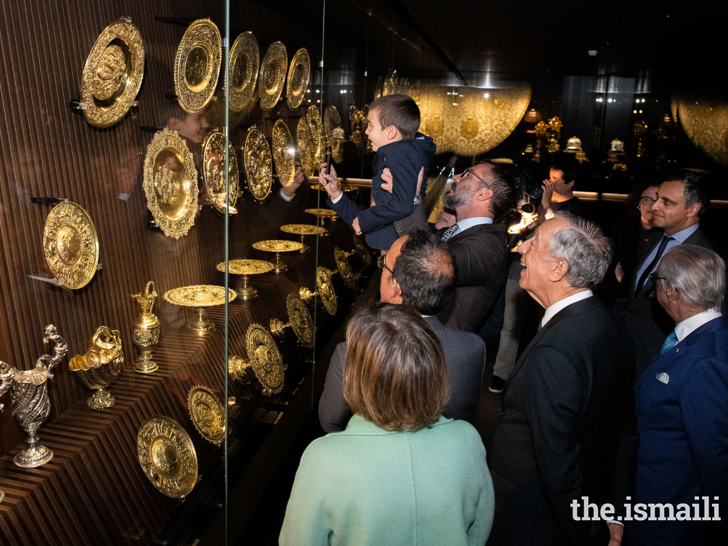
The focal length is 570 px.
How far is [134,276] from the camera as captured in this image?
1.99 m

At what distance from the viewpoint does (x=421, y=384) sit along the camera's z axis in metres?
1.20

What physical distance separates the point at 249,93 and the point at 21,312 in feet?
4.76

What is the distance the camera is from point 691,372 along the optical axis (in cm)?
206

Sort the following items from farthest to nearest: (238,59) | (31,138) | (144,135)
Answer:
(238,59) > (144,135) > (31,138)

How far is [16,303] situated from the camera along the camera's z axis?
157 cm

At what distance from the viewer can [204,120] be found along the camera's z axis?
2.07 metres

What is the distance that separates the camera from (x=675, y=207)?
131 inches

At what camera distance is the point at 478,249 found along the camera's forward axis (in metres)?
2.68

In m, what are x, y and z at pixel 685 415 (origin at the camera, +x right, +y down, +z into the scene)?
(1.15, 0.51, 2.02)

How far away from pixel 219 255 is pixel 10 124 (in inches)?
30.1

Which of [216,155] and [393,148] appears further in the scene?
[393,148]

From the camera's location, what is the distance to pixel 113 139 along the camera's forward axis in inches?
75.0

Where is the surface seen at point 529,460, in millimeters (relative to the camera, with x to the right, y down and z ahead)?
(550, 625, 1882)

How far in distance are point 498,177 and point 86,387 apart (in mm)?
2056

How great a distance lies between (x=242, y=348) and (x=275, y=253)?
0.61m

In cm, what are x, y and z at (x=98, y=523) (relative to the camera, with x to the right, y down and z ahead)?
(-76, 72, 163)

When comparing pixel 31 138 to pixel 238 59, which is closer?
pixel 31 138

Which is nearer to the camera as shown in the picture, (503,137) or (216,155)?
(216,155)

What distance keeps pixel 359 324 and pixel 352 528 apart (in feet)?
1.39

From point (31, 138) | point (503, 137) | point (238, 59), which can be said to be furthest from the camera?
point (503, 137)

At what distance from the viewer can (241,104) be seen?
2.52 metres

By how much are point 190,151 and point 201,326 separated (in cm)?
64
